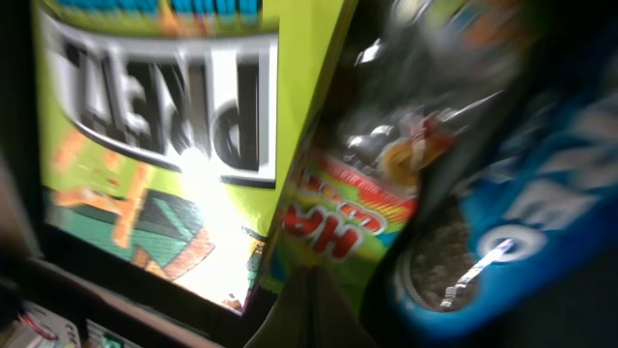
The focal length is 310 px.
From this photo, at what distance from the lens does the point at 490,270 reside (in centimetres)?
11.0

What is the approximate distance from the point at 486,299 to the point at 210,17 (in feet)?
0.42

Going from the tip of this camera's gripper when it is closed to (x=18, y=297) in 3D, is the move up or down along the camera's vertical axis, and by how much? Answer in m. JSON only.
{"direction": "down", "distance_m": 0.095}

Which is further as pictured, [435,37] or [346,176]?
[346,176]

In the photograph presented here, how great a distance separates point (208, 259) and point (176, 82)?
5.5 cm

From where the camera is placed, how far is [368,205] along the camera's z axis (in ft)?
0.40

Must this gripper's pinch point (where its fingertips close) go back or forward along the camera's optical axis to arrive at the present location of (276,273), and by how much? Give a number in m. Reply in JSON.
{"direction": "forward", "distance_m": 0.050}

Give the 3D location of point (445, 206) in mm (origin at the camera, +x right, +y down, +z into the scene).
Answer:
(55, 13, 123)

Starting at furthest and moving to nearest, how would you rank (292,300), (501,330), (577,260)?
(501,330)
(577,260)
(292,300)

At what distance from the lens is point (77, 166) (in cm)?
9.8

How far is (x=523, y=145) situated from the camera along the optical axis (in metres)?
0.10

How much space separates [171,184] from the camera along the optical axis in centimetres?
9.1

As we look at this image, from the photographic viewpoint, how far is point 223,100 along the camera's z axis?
0.08 m

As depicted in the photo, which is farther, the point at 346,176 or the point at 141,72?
the point at 346,176

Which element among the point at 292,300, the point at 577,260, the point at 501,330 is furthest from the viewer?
the point at 501,330

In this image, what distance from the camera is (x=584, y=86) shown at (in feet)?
0.28

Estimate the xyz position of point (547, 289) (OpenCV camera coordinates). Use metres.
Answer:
(0.084, 0.040, 0.108)

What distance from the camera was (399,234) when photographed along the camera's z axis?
130 millimetres

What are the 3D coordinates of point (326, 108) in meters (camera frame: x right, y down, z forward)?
(0.007, -0.020, 0.099)

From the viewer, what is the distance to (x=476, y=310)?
11.9cm

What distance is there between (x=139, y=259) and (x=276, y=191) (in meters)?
0.06

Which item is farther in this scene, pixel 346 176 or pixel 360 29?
pixel 346 176

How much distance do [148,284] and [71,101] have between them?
67mm

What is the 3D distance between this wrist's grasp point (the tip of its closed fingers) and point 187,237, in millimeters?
40

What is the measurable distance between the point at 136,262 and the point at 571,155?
141 mm

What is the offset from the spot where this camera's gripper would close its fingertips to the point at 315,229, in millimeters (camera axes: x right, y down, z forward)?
(4, -9, 48)
